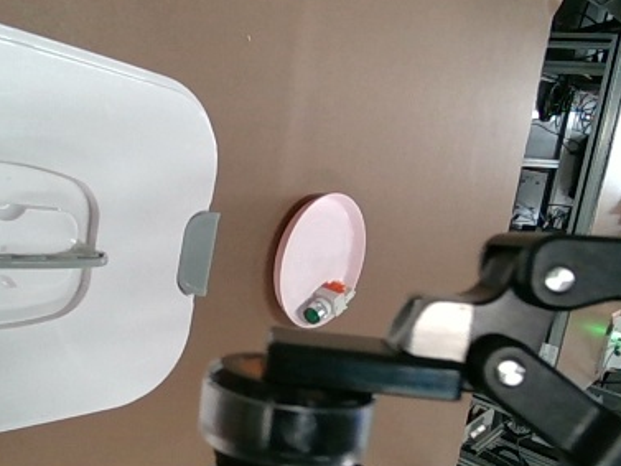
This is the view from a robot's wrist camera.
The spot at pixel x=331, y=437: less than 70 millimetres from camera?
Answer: No.
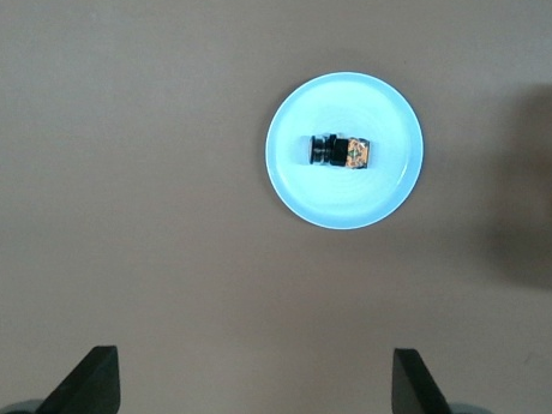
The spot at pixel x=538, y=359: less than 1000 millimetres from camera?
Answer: Yes.
